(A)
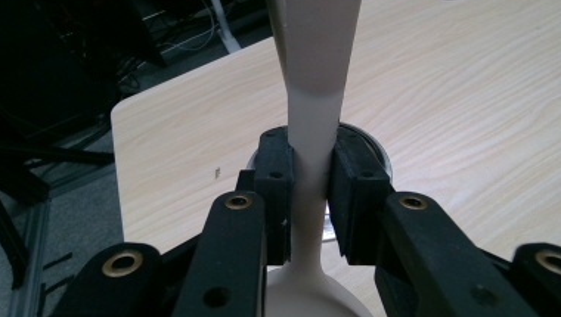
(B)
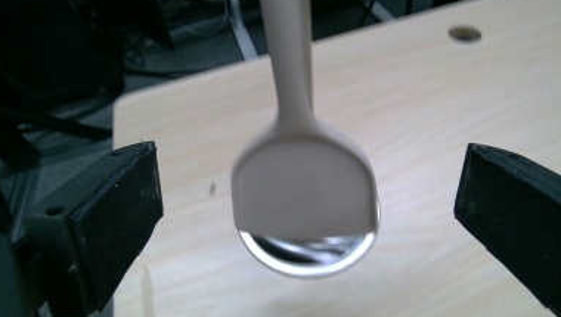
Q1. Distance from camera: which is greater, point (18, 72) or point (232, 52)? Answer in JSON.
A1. {"value": "point (232, 52)"}

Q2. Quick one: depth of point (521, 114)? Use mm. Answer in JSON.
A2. {"value_mm": 383}

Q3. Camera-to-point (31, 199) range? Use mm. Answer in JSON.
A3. {"value_mm": 1131}

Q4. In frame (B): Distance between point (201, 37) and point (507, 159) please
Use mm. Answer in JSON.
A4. {"value_mm": 1804}

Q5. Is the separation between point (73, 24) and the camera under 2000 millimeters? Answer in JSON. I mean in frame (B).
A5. {"value": true}

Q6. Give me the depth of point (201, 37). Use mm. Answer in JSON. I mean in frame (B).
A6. {"value_mm": 1698}

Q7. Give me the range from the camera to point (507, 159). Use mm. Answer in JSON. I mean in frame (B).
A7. {"value_mm": 80}

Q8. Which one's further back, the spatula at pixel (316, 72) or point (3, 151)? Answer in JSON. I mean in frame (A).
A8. {"value": "point (3, 151)"}

